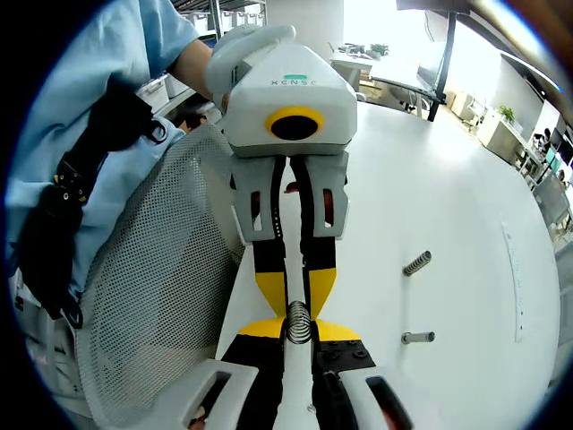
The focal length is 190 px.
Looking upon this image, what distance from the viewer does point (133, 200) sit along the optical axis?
156 mm

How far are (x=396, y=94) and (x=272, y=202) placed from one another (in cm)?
286.6

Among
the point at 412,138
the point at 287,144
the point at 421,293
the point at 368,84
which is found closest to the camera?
the point at 287,144

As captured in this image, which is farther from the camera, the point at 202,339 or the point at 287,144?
the point at 202,339

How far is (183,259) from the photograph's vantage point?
219 mm

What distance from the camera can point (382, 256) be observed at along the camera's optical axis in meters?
0.25

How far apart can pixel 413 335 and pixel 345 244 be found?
0.521 ft

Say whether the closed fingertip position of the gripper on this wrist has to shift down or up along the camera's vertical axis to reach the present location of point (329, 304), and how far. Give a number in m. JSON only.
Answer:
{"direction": "down", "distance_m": 0.032}

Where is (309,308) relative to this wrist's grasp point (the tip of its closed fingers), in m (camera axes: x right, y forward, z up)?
(0.006, 0.008, 0.002)

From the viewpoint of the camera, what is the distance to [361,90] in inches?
104.05

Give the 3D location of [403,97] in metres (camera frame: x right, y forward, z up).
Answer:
(1.426, 1.752, 1.736)

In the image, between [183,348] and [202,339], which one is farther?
[202,339]

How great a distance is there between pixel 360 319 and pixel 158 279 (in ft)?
0.84

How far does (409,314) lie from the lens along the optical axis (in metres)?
0.20

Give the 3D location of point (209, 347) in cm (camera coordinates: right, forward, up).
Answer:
(-13.0, 22.7, -18.1)

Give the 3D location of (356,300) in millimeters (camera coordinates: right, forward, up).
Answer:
(78, 221, -92)

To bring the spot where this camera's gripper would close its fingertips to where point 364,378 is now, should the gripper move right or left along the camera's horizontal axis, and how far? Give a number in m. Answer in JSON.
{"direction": "right", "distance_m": 0.020}

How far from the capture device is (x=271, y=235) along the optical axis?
0.12 meters

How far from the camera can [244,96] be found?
0.06 m

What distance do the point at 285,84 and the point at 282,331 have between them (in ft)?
0.39

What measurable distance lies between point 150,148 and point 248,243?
0.17m

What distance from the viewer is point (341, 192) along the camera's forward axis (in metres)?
0.13

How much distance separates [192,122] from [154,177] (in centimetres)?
175.7

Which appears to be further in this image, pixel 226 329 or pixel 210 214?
pixel 210 214

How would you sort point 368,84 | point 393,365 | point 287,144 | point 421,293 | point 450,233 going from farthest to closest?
point 368,84
point 450,233
point 421,293
point 393,365
point 287,144

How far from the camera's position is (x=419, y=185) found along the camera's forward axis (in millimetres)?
320

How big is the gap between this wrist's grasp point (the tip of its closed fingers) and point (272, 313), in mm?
106
